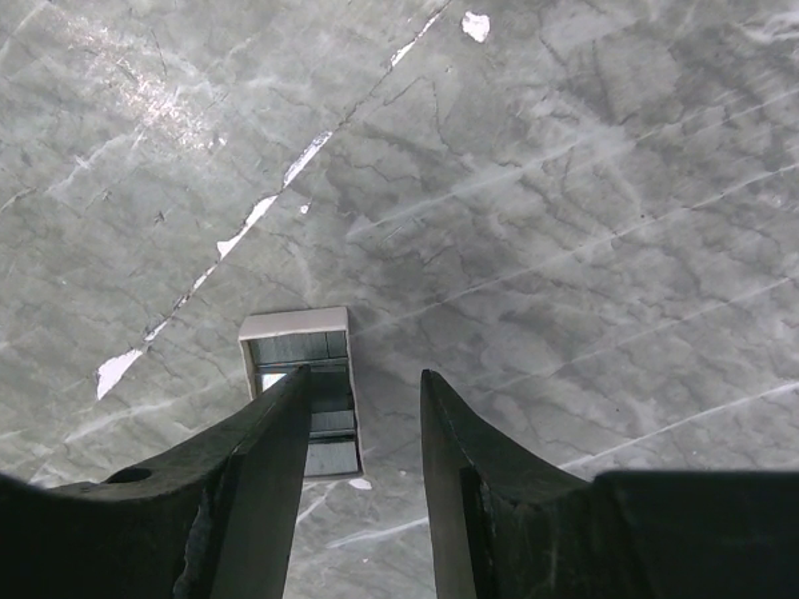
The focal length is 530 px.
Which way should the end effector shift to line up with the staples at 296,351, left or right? left
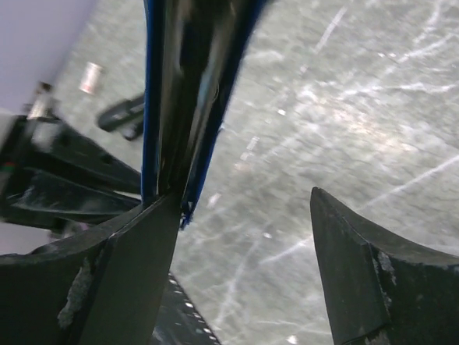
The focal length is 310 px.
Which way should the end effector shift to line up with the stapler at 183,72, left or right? left
